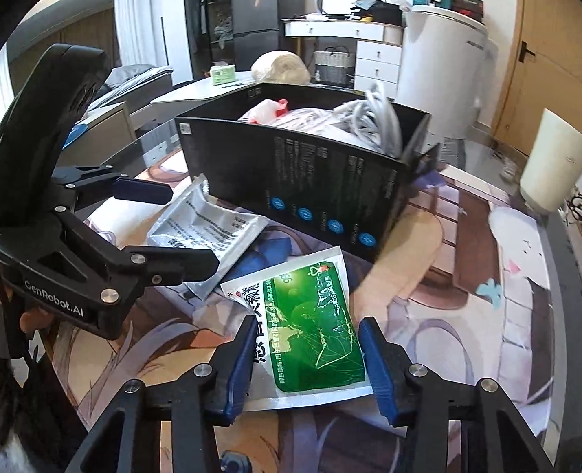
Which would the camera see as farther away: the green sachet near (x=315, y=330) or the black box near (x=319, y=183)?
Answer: black box
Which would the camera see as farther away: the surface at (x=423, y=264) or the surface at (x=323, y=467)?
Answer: surface at (x=423, y=264)
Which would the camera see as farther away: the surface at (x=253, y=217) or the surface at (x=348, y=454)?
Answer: surface at (x=253, y=217)
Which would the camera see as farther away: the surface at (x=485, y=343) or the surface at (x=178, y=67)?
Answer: surface at (x=178, y=67)
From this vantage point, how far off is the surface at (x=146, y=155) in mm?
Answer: 307
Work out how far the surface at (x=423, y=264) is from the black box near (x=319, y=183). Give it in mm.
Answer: 89
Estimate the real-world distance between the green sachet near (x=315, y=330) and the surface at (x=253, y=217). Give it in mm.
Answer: 91
